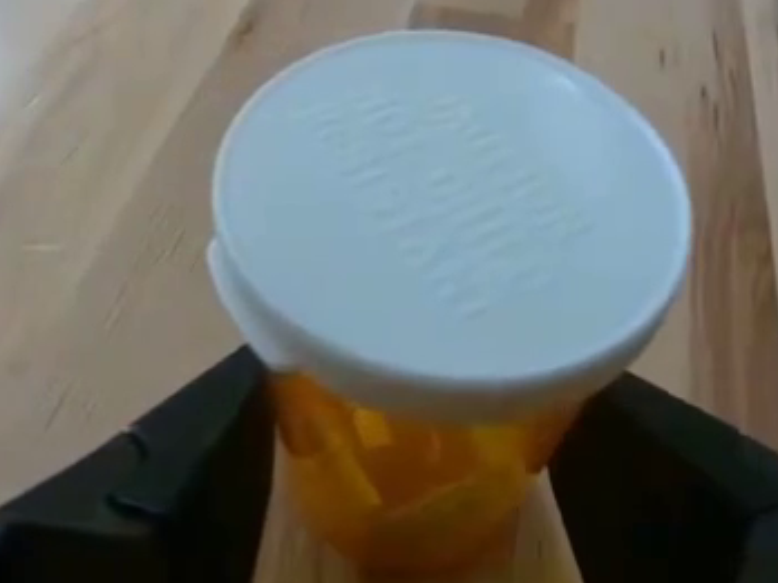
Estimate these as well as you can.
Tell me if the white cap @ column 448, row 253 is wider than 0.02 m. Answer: Yes
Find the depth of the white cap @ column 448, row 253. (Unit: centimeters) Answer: Approx. 6.4 cm
